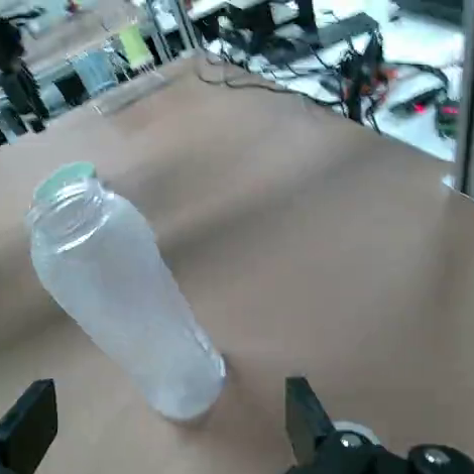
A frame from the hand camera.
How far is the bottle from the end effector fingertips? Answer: Looks like 0.125 metres.
